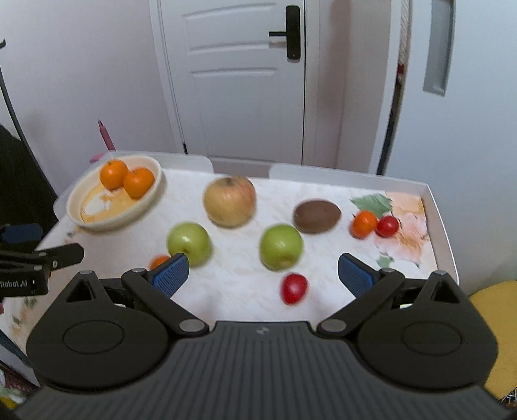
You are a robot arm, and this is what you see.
To bring the small orange fruit at (113, 172) to the middle of the view, should the image content be dragged left or right?
right
If this photo were turned upside down, which would then appear higher in it: the red tomato at (295, 285) or the brown fruit at (315, 216)?
the red tomato
Shove the small orange fruit at (113, 172) toward the brown fruit at (315, 216): does it go left or right in this picture?
right
